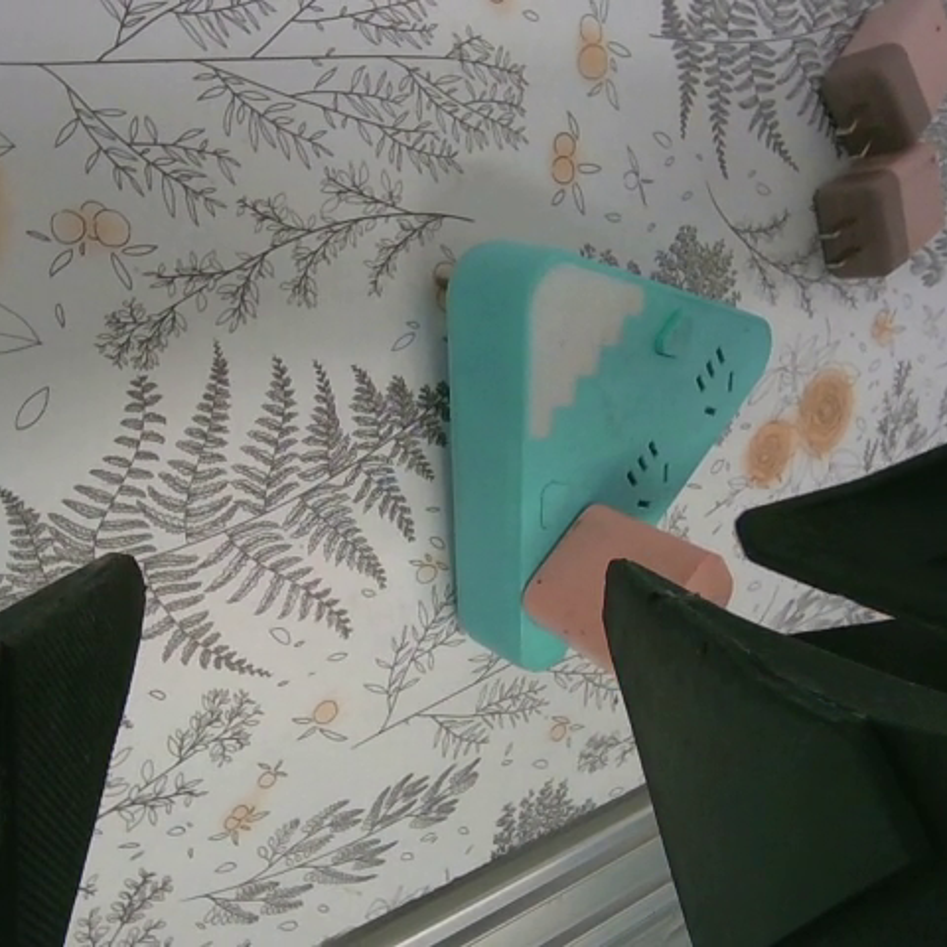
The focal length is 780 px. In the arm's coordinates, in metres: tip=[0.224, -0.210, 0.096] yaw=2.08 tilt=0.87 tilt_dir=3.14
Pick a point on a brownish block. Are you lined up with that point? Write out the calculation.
Brownish block: at (880, 208)
Where the gripper would land if it went straight down: (224, 503)
Offset right in the picture ≈ 0.262 m
Offset up in the picture ≈ 0.101 m
Picture right, in the arm's axes = (cos(yaw), sin(yaw)) = (cos(2.08), sin(2.08)) = (-0.487, 0.873)
Picture up, in the arm's axes = (-sin(yaw), cos(yaw)) = (-0.873, -0.487)
Move = offset right × picture right + offset up × picture up = 0.262 × (-0.487, 0.873) + 0.101 × (-0.873, -0.487) = (-0.216, 0.180) m
Goal = tip + move = (0.224, -0.210) + (-0.216, 0.180) = (0.008, -0.030) m
Length of the move = √((-0.216)² + 0.180²) = 0.281 m
Lined up (within 0.02 m)? 0.281 ≥ 0.02, so no
